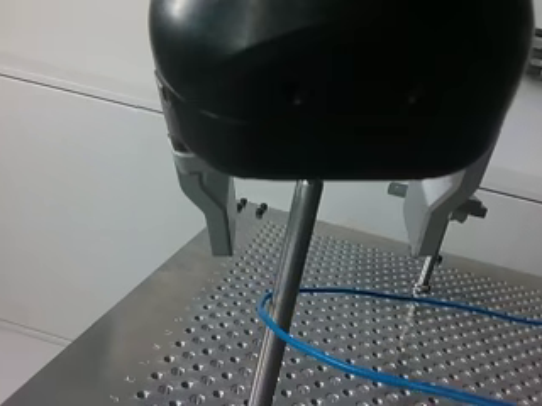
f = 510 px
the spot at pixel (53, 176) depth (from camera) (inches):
51.0
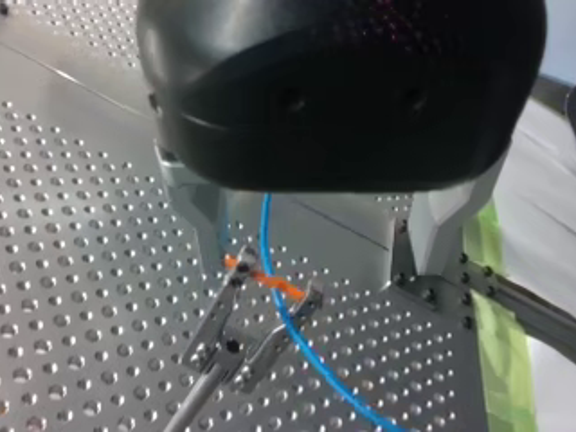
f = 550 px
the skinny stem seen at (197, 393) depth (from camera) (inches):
8.8
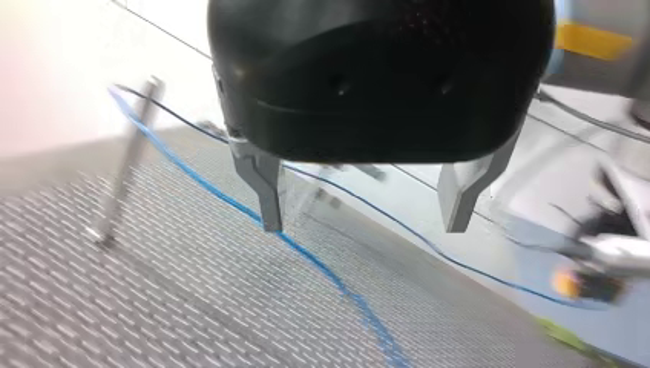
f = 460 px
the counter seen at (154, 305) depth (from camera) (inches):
15.0
